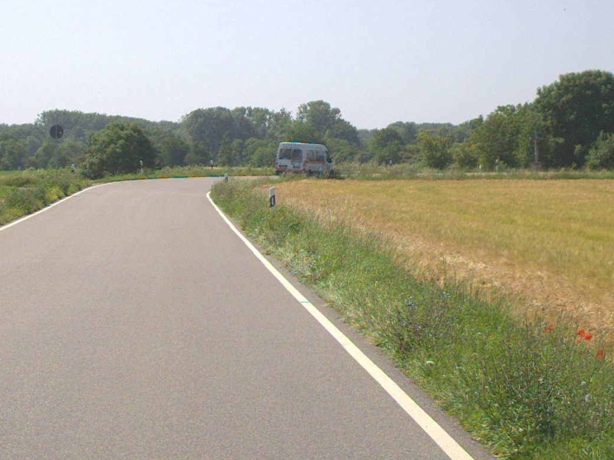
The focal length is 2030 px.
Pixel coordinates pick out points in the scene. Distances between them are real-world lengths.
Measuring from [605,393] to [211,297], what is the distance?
1413 cm

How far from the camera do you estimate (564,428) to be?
399 inches

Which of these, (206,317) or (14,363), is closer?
(14,363)

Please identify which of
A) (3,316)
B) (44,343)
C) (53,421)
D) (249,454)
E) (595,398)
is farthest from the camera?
(3,316)

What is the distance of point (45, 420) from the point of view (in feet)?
39.1

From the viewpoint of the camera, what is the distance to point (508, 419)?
442 inches

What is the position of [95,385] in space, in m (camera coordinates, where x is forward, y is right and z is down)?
(13.97, -1.46, 1.07)

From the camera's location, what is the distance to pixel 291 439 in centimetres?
1132

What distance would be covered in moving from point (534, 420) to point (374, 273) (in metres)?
13.3

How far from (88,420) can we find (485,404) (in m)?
2.38

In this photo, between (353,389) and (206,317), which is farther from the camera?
(206,317)

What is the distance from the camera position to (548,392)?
406 inches

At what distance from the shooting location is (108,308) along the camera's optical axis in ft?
69.9

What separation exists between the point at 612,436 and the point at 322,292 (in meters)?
15.8

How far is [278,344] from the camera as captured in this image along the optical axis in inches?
687

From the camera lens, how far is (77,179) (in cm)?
7834

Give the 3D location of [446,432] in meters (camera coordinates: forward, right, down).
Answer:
(11.84, 0.81, 1.17)

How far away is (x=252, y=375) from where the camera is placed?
1479 centimetres

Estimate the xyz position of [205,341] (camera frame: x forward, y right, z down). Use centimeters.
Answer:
(1760, -88, 96)

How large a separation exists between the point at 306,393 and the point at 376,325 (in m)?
5.33

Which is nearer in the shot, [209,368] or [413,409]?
[413,409]

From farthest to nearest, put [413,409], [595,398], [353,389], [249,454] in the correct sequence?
[353,389], [413,409], [249,454], [595,398]

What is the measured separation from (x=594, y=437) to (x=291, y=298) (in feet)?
47.0
